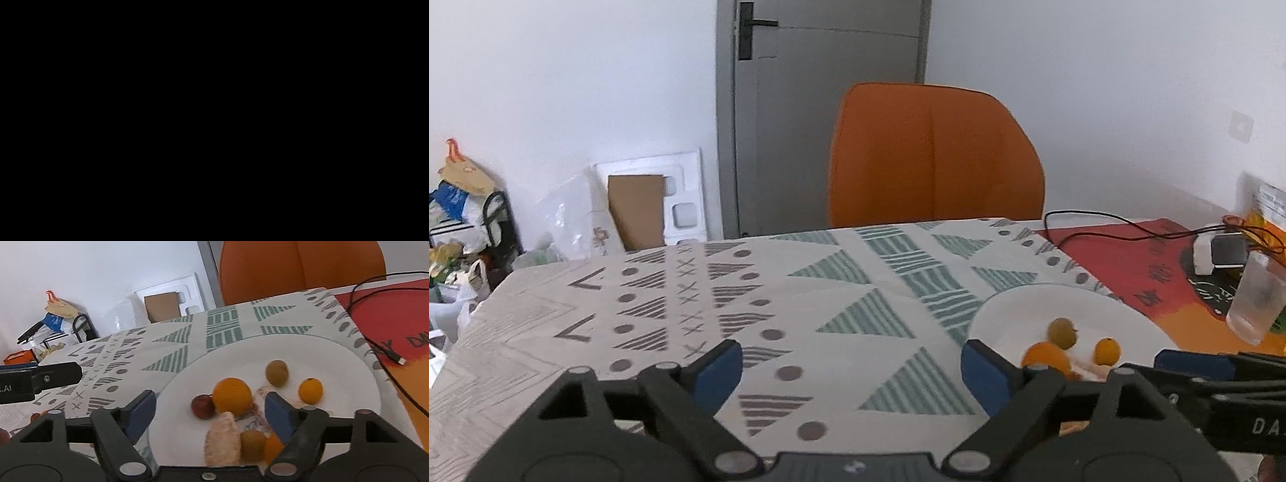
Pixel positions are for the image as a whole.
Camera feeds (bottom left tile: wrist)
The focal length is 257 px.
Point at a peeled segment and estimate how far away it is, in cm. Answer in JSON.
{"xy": [223, 438], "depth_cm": 18.0}
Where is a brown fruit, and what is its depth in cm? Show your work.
Position in the image: (276, 373)
Opposite edges: (276, 359), (276, 387)
Size in the image = 387 - 359 = 28 px
Physical size: about 2.8 cm
Distance from the camera = focal length * physical size / size in the image = 257 * 2.8 / 28 = 25.7 cm
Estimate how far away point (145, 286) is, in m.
1.734
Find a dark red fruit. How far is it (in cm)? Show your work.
Position in the image: (203, 406)
Opposite edges: (198, 395), (207, 419)
Size in the image = sqrt((207 - 198)^2 + (419 - 395)^2) = 26 px
Physical size: about 2.6 cm
Distance from the camera = focal length * physical size / size in the image = 257 * 2.6 / 26 = 25.7 cm
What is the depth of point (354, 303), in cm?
38.2
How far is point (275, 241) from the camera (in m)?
0.667
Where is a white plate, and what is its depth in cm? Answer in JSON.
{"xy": [338, 368], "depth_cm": 22.2}
